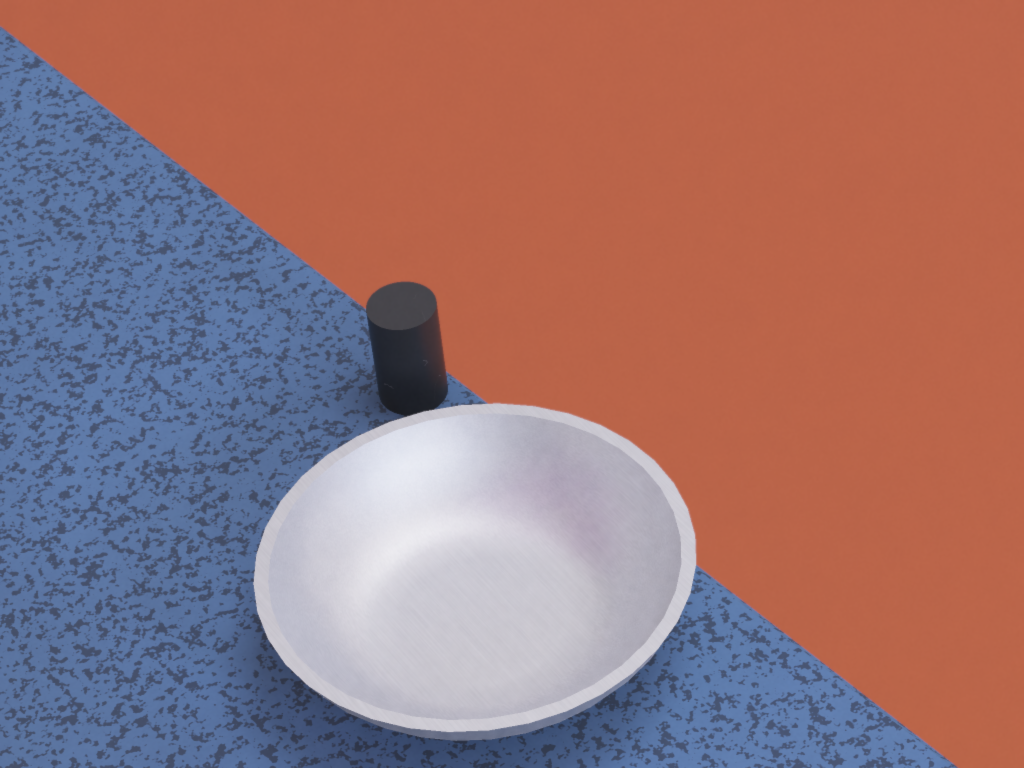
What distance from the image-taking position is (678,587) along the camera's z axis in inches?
25.69

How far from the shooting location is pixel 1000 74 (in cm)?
176.5

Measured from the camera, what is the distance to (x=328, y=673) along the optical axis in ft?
2.15

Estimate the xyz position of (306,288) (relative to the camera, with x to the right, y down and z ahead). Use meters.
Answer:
(-0.049, -0.023, 0.760)

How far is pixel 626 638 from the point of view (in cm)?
66.2

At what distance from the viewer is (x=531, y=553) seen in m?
0.69

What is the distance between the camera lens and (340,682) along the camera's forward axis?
25.82 inches

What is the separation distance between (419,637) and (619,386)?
945 mm

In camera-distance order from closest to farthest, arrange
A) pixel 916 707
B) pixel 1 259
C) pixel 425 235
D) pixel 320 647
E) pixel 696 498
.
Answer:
pixel 320 647 → pixel 1 259 → pixel 916 707 → pixel 696 498 → pixel 425 235

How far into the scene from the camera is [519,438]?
69.3 cm

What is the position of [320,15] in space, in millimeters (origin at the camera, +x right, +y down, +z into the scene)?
(-110, -212, 1853)

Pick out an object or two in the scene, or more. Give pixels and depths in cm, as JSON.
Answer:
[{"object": "cap", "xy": [407, 348], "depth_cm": 71.2}]

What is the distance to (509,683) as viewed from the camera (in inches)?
26.07

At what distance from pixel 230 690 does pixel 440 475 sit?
66 mm

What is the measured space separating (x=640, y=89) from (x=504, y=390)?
244 mm

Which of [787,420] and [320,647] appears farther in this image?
[787,420]

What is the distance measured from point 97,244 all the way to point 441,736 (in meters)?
0.20

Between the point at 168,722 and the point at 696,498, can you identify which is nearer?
the point at 168,722
